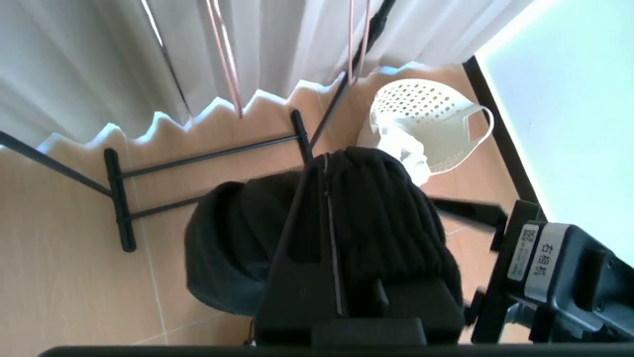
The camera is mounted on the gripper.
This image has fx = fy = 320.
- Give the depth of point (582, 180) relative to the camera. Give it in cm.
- roughly 126.3 cm
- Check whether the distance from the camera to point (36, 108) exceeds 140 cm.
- no
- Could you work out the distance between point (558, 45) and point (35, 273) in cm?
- roughly 208.5 cm
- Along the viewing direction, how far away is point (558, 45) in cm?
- roughly 124.6 cm
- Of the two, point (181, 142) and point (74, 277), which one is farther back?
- point (181, 142)
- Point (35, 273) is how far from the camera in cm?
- roughly 107.1 cm
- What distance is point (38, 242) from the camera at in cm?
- roughly 109.9 cm
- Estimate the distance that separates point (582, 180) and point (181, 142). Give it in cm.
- roughly 161.8 cm
